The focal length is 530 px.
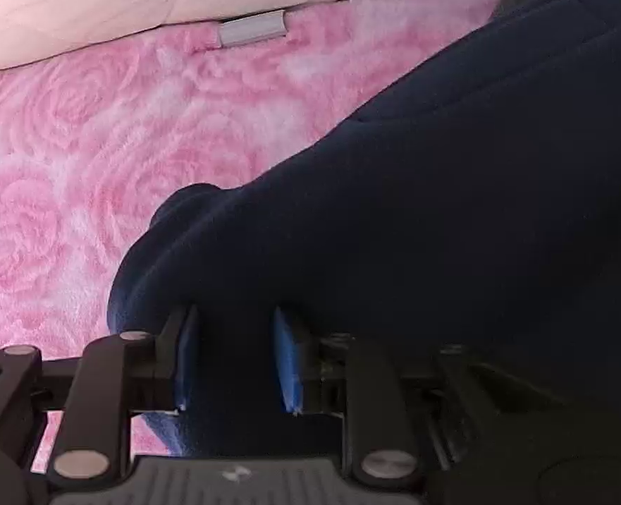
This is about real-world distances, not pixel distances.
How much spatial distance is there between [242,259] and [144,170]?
224 mm

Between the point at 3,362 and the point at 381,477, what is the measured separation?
0.07 m

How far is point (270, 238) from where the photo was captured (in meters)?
0.14

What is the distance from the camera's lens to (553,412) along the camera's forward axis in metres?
0.07

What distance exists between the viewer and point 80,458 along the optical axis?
6.4 cm

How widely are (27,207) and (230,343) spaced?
0.29 metres

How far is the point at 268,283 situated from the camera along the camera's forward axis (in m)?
0.14

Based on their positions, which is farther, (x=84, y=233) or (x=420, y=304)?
(x=84, y=233)

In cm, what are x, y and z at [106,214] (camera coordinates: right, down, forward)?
(-13.8, -2.5, 33.4)

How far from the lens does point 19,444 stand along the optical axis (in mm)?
73

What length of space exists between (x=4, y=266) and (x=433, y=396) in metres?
0.35

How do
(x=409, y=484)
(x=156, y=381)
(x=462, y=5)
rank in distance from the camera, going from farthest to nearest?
(x=462, y=5)
(x=156, y=381)
(x=409, y=484)

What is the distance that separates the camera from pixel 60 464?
0.202ft

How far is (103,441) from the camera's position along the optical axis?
0.223 feet

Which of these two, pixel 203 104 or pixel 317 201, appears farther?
pixel 203 104

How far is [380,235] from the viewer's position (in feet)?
0.46

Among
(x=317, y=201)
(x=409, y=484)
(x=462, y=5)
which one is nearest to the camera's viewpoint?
(x=409, y=484)

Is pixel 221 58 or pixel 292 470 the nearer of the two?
pixel 292 470

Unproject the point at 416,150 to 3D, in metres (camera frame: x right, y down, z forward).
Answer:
(0.030, -0.027, 0.139)

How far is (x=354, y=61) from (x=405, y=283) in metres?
0.23

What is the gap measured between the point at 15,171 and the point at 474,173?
351mm

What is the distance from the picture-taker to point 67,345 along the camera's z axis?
31.8 cm

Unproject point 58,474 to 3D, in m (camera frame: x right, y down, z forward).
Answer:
(-0.033, 0.031, 0.060)
